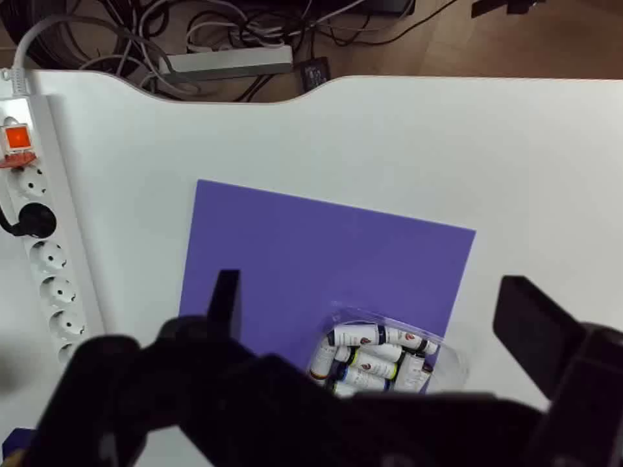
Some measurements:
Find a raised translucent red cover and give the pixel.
(x=14, y=160)
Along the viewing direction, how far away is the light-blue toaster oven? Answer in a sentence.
This image doesn't seem to have a light-blue toaster oven in it.
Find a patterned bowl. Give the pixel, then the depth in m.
No patterned bowl in view, so I can't say.
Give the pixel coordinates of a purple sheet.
(x=305, y=259)
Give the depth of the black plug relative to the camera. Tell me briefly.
Close to 0.480 metres.
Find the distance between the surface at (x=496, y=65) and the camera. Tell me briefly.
About 1.250 metres from the camera.
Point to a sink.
I can't find the sink in this picture.
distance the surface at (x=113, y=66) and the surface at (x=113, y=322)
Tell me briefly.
Roughly 0.847 metres in a straight line.
